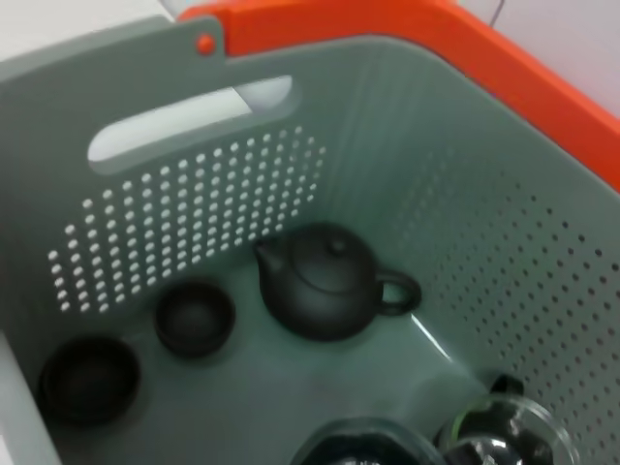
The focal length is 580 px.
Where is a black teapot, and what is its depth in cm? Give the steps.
Pixel: (324, 281)
Endpoints: (319, 223), (354, 333)
Span in pixels = sqrt((354 - 319)**2 + (333 - 223)**2) = 115 px
True span ~ 7.8 cm
Depth = focal length * true span / span in pixels = 580 * 7.8 / 115 = 39.3 cm
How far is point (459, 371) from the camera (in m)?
0.398
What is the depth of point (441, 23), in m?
0.307
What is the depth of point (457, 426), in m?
0.340
